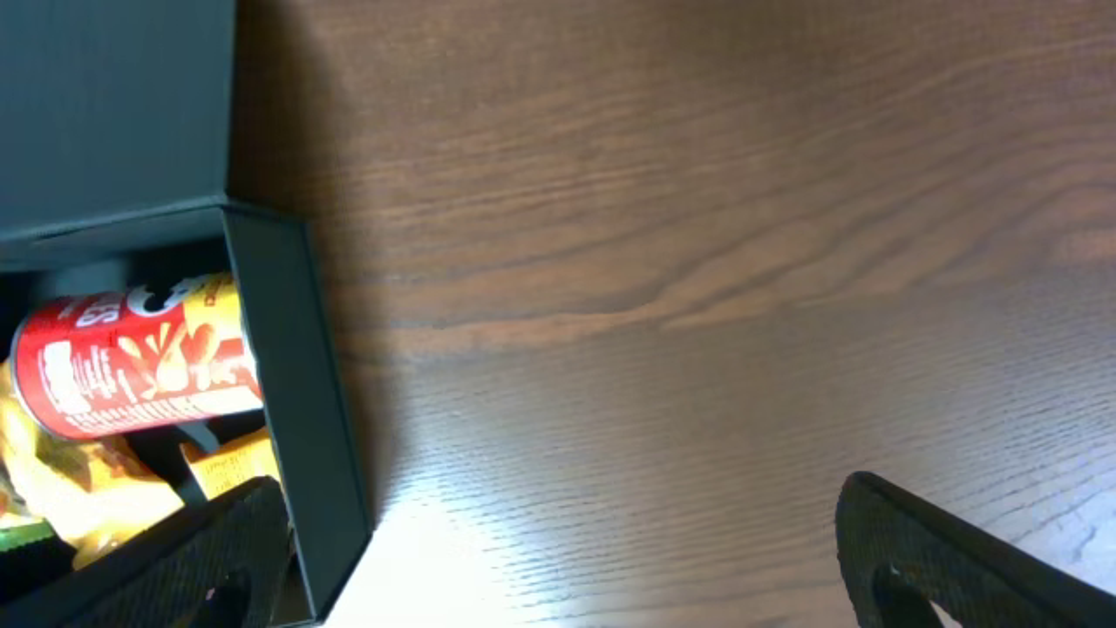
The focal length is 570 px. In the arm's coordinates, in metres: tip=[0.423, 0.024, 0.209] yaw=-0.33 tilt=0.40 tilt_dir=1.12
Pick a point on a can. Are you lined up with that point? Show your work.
Can: at (133, 360)
Spot straight below the gripper: (535, 362)
Error right in the image ≈ -0.154 m
Error up in the image ≈ 0.012 m
Image right, in the arm's axes = (cos(yaw), sin(yaw)) = (cos(-0.33), sin(-0.33)) = (0.946, -0.324)
Image up, in the arm's axes = (-sin(yaw), cos(yaw)) = (0.324, 0.946)
Move = error right × image right + error up × image up = -0.154 × (0.946, -0.324) + 0.012 × (0.324, 0.946) = (-0.142, 0.061) m
Goal = tip + move = (0.423, 0.024) + (-0.142, 0.061) = (0.281, 0.085) m
Distance to move = √((-0.142)² + 0.061²) = 0.155 m
Lined up (within 0.02 m)? 0.155 ≥ 0.02, so no
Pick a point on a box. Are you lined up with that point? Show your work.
Box: at (122, 217)
Spot straight below the gripper: (535, 362)
Error right in the image ≈ -0.155 m
Error up in the image ≈ 0.066 m
Image right, in the arm's axes = (cos(yaw), sin(yaw)) = (cos(-0.33), sin(-0.33)) = (0.946, -0.324)
Image up, in the arm's axes = (-sin(yaw), cos(yaw)) = (0.324, 0.946)
Move = error right × image right + error up × image up = -0.155 × (0.946, -0.324) + 0.066 × (0.324, 0.946) = (-0.125, 0.113) m
Goal = tip + move = (0.423, 0.024) + (-0.125, 0.113) = (0.298, 0.137) m
Distance to move = √((-0.125)² + 0.113²) = 0.169 m
Lined up (within 0.02 m)? 0.169 ≥ 0.02, so no
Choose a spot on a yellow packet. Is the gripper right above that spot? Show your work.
Yellow packet: at (241, 461)
Spot straight below the gripper: (535, 362)
Error right in the image ≈ -0.132 m
Error up in the image ≈ -0.038 m
Image right, in the arm's axes = (cos(yaw), sin(yaw)) = (cos(-0.33), sin(-0.33)) = (0.946, -0.324)
Image up, in the arm's axes = (-sin(yaw), cos(yaw)) = (0.324, 0.946)
Move = error right × image right + error up × image up = -0.132 × (0.946, -0.324) + (-0.038) × (0.324, 0.946) = (-0.137, 0.007) m
Goal = tip + move = (0.423, 0.024) + (-0.137, 0.007) = (0.286, 0.031) m
Distance to move = √((-0.137)² + 0.007²) = 0.137 m
Lined up (within 0.02 m)? 0.137 ≥ 0.02, so no
